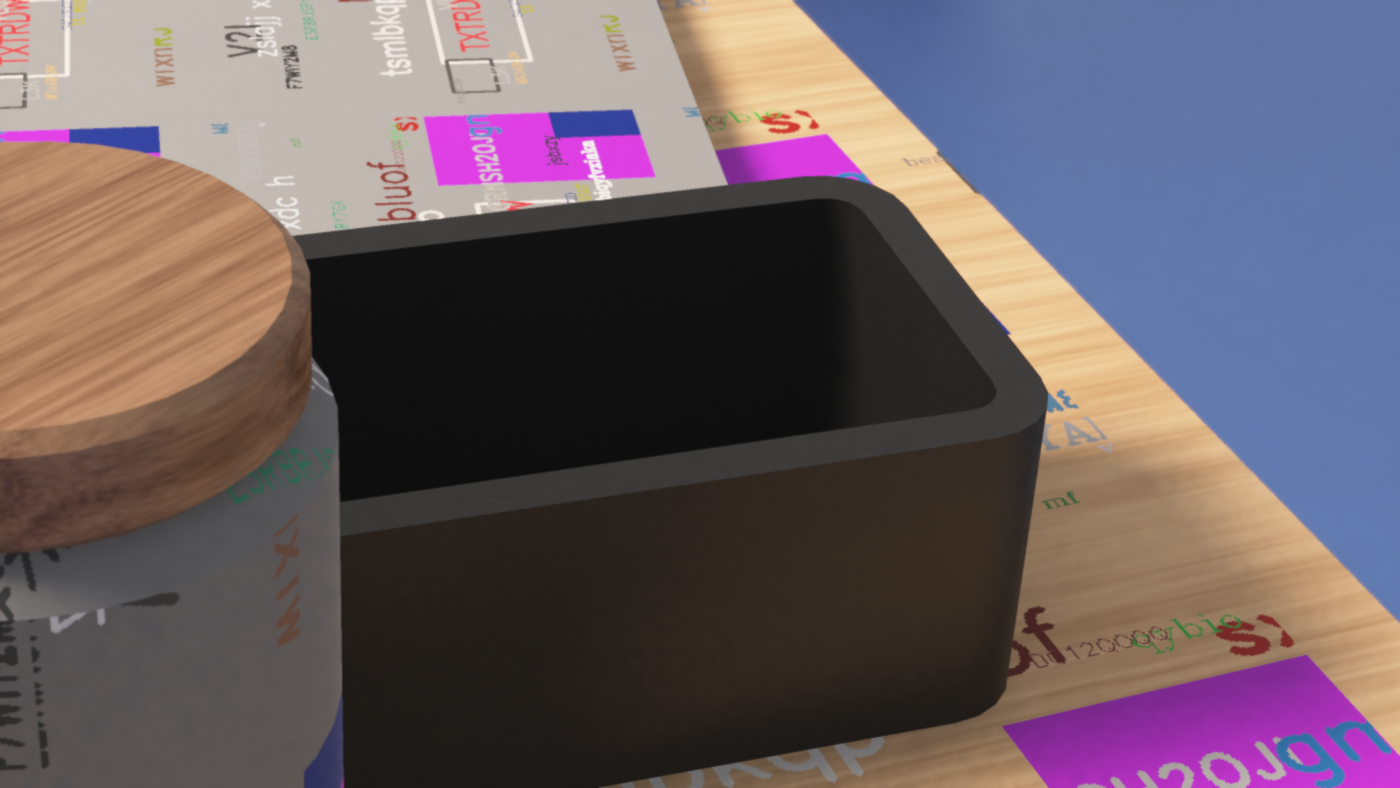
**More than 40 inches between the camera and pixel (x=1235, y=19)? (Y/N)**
Y.

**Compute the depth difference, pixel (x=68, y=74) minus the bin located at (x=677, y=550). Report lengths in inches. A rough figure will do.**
7 inches.

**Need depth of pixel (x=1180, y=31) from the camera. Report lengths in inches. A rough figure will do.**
103 inches.

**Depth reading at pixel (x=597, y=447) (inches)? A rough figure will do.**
20 inches.

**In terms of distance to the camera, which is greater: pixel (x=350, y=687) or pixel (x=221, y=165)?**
Pixel (x=221, y=165).

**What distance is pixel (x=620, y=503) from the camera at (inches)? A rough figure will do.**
16 inches.

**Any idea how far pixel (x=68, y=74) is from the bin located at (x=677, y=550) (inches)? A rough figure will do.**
10 inches.

